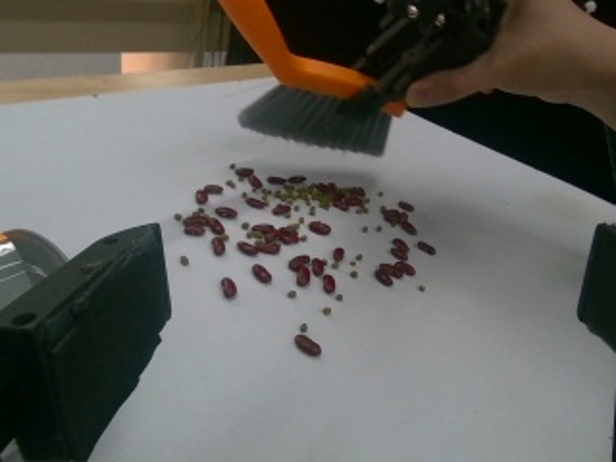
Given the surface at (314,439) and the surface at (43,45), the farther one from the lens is the surface at (43,45).
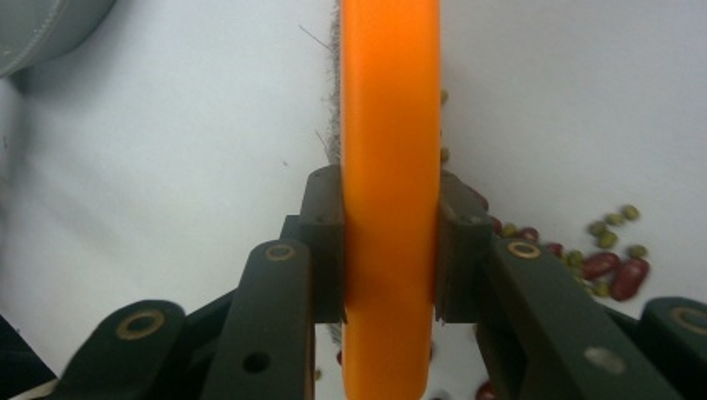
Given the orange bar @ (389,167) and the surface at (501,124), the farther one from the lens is the surface at (501,124).
